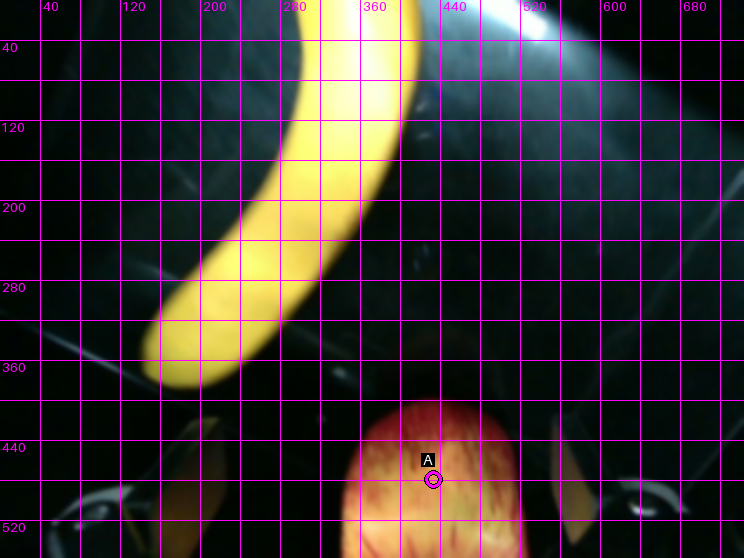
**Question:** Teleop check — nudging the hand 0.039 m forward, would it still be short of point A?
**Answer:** no

